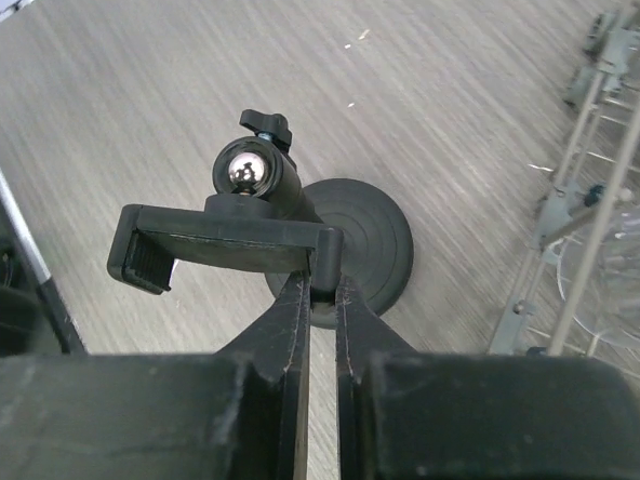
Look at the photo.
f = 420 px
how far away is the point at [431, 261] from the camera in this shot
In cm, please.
~31.1 cm
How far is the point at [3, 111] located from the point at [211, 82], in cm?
~20.5 cm
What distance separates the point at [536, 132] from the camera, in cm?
~31.8 cm
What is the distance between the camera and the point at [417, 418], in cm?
~3.1 cm
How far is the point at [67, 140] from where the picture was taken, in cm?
~38.3 cm
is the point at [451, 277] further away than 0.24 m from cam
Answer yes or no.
yes
